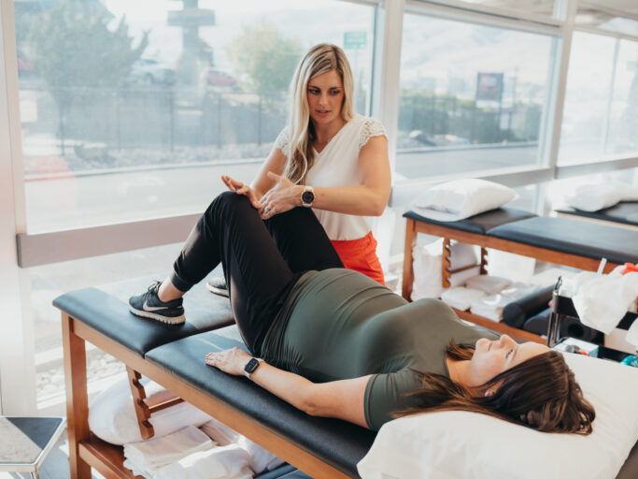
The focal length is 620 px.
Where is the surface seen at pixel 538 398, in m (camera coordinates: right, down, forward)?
(0.41, 0.30, 1.16)

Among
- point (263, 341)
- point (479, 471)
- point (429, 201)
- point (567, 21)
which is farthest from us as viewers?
point (567, 21)

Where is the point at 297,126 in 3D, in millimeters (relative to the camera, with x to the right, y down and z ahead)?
(-72, -380, 2087)

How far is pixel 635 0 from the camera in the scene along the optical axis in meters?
5.42

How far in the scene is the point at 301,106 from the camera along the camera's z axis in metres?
2.05

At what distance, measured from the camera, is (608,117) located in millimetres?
5591

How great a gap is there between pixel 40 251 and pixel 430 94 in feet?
8.51

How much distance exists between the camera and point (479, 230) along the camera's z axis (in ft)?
10.0

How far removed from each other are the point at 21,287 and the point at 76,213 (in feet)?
1.14

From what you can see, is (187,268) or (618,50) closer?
(187,268)

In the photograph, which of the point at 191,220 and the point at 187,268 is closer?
the point at 187,268

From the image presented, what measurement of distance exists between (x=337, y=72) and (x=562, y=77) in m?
3.39

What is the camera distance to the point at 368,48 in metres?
3.46

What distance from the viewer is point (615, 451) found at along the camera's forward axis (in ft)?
3.62

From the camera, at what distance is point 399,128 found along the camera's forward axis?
3.76 metres

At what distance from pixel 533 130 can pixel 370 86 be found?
1.90 meters

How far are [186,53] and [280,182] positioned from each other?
109 cm

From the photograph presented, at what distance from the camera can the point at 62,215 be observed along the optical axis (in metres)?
2.37

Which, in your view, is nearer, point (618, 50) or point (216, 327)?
point (216, 327)

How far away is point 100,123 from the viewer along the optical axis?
2.41m

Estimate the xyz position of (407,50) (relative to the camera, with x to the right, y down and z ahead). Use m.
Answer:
(0.53, -1.13, 3.70)

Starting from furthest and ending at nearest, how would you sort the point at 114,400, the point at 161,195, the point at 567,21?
1. the point at 567,21
2. the point at 161,195
3. the point at 114,400

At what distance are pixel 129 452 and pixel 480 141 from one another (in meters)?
3.35
